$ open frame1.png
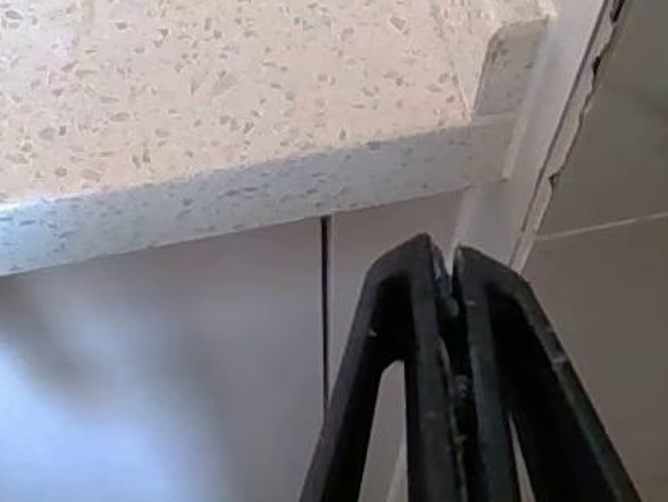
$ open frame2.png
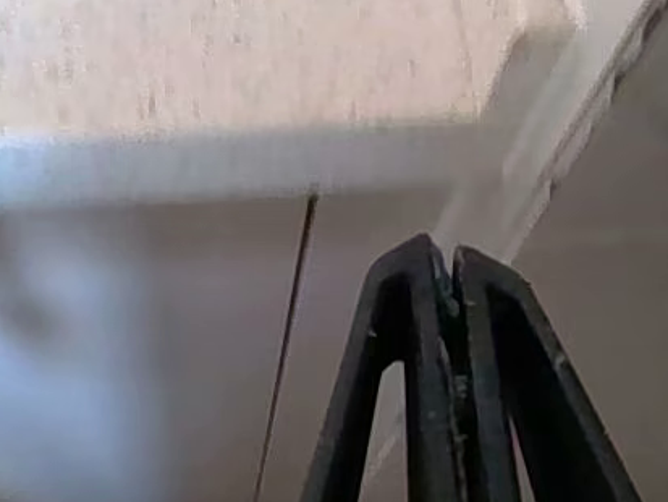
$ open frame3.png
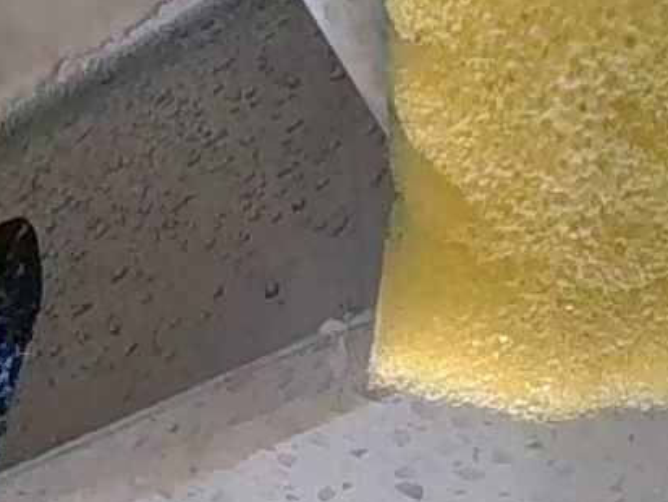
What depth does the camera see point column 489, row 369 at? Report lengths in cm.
12.2 cm

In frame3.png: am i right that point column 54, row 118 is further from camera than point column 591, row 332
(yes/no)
Yes

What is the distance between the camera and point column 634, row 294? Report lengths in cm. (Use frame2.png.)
44.7 cm

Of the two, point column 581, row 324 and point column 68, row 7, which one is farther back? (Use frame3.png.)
Point column 68, row 7

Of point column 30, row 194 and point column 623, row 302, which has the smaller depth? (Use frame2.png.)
Point column 30, row 194

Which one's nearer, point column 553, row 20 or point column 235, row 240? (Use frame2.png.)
Point column 553, row 20

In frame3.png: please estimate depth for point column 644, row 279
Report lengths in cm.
11.6 cm

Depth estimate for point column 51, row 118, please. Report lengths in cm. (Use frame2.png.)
29.6 cm

